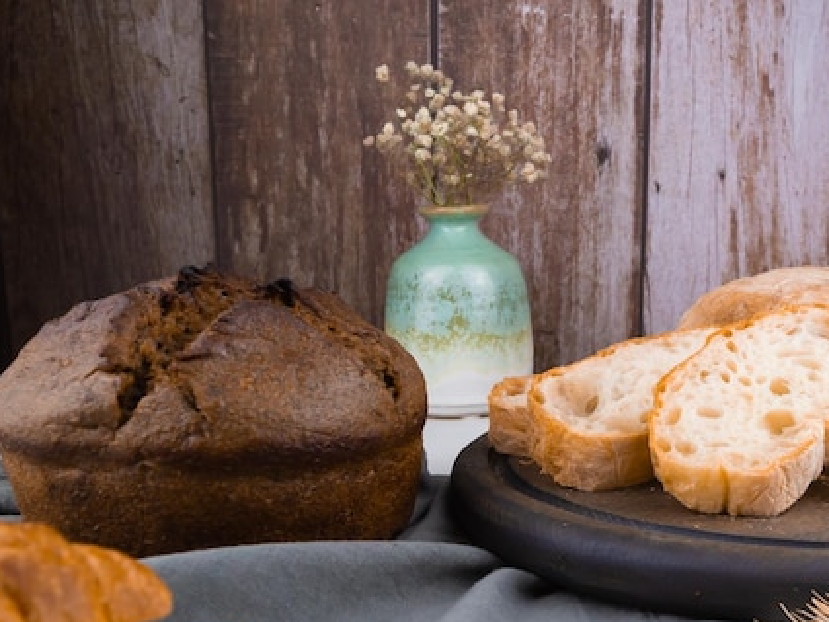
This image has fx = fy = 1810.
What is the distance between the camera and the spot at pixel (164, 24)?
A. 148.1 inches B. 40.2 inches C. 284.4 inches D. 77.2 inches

B.

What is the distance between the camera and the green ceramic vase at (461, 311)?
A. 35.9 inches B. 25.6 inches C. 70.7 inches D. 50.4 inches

A.

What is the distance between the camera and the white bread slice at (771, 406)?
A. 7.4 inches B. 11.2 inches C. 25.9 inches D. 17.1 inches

C.

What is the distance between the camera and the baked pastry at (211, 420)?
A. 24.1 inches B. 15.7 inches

A.

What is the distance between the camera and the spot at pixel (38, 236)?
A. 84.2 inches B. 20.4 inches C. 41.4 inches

C.

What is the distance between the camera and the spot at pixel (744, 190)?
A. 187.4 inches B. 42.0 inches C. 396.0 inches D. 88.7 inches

B.

